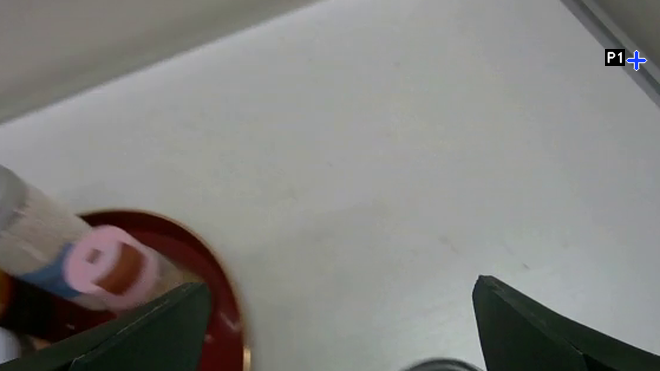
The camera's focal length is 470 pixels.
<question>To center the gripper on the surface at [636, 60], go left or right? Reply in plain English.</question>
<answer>right</answer>
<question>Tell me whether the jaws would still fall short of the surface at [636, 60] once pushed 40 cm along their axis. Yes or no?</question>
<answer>no</answer>
